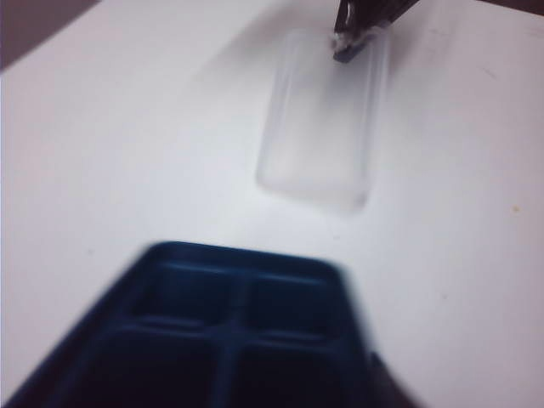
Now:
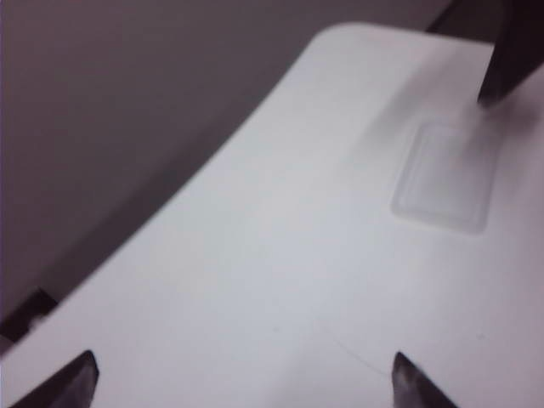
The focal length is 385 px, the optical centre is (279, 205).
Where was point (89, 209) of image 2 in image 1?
out of view
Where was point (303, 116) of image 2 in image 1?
[143, 21]
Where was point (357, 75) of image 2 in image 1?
out of view
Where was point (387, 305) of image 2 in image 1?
[236, 221]
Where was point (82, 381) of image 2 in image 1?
on the gripper
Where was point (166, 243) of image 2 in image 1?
out of view
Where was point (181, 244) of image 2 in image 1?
out of view
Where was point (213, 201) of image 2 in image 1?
[13, 115]
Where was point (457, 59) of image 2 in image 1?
out of view
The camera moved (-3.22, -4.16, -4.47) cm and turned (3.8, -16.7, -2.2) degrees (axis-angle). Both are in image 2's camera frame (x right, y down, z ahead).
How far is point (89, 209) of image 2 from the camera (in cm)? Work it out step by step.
Same point in image 1: out of view, so can't triangulate
Depth ≈ 66.5 cm
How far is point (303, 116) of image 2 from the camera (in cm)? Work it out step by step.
Same point in image 1: (143, 21)
Lens distortion: small
With the camera's turn undone = (143, 21) rotated by (-3.8, 16.7, 2.2) degrees = (268, 58)
Shift in y = 58 - 116 = -58 px
Pixels from centre = 58 - 205 = -147 px
Depth = (focal length · move down - pixels from centre · move ahead) / shift = (385 · (-4.16) - (-147) · (-4.47)) / (-58) = (-1601.6 - 657.09) / (-58) = -2258.69 / (-58) = 38.9 cm
